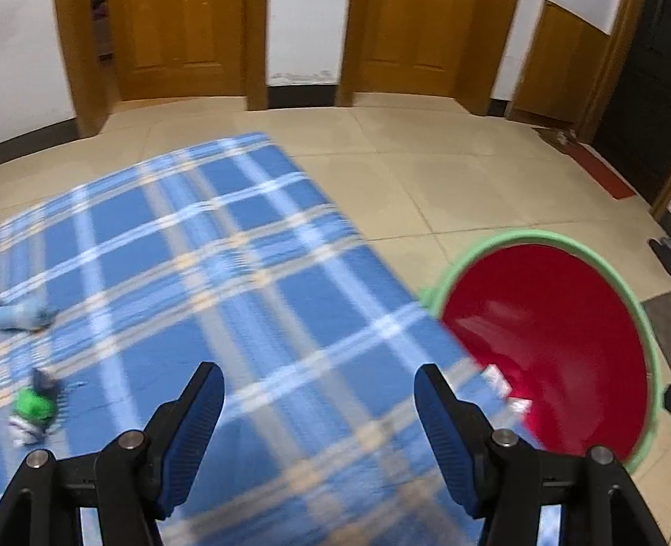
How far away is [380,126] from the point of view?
1.60 metres

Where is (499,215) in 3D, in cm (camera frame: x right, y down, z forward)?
(63.4, -22.2, 125.1)

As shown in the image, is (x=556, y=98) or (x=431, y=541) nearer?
(x=431, y=541)

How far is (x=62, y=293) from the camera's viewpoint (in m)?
0.19

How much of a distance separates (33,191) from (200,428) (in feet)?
5.49

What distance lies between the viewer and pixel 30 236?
220 mm

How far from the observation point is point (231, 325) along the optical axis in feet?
0.63

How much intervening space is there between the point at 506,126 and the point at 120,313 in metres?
2.29

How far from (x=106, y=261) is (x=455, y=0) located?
2.23 metres

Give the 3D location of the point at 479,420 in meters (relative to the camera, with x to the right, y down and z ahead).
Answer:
(0.038, 0.039, 0.082)

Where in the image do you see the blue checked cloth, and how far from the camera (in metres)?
(212, 265), 0.220 metres

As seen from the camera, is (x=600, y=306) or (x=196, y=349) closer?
(x=196, y=349)

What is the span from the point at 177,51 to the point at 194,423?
2.01 metres

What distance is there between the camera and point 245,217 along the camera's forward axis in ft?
0.83

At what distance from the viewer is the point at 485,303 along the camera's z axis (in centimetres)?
35.8

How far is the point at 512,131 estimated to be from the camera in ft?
6.13

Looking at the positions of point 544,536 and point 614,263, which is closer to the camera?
point 544,536

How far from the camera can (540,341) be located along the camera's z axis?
1.262ft
